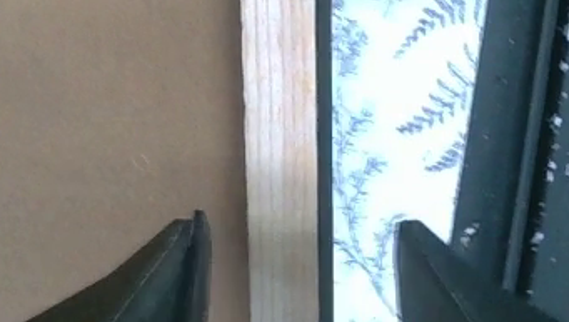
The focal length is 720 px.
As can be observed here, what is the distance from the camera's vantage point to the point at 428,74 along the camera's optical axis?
27.7 centimetres

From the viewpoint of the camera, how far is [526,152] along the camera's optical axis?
0.290 m

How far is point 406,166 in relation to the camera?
284 mm

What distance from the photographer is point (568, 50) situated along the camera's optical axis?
0.283 metres

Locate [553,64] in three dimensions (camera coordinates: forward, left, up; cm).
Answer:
(28.4, -10.9, 3.9)

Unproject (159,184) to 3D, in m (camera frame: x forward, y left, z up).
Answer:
(0.259, 0.044, -0.008)

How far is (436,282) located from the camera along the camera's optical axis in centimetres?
10.3

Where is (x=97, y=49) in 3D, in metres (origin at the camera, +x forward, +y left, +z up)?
(0.247, 0.064, 0.038)

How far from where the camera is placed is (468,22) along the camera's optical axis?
0.904ft

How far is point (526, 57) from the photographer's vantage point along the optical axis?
28.2 cm

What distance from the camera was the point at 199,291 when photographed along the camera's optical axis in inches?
5.27

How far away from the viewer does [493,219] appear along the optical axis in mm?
294

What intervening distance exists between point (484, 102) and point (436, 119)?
0.070 feet
